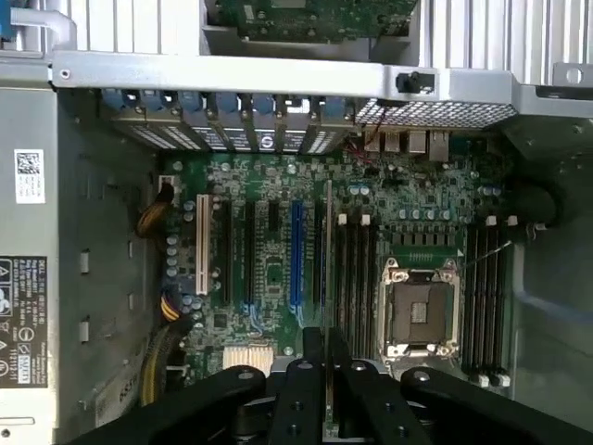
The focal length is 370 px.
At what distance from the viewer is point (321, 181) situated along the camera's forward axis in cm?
33.0

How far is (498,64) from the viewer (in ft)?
1.18

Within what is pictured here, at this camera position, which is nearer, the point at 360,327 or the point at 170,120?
the point at 170,120

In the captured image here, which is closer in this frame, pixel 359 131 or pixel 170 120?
pixel 170 120

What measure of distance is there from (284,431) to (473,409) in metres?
0.04

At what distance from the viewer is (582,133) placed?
224 mm

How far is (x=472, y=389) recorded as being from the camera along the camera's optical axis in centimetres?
9.3

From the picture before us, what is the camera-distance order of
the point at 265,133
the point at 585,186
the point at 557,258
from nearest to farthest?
the point at 265,133
the point at 585,186
the point at 557,258

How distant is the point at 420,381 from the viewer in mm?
98

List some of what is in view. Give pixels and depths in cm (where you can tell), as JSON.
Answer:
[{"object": "bare CPU socket", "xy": [419, 315], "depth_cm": 33.8}, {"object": "motherboard", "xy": [249, 184], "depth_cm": 32.6}, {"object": "ram", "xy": [328, 250]}]

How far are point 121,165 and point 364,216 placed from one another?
0.19m

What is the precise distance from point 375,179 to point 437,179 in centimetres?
5.9

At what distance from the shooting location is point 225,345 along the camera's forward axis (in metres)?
0.33

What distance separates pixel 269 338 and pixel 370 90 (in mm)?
236

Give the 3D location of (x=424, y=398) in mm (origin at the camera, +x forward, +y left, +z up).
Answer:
(95, -34, -45)

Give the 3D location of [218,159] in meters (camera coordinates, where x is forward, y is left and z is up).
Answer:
(0.323, 0.069, 0.059)

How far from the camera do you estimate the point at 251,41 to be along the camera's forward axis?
32.7 cm

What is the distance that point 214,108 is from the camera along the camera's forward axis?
0.697 ft
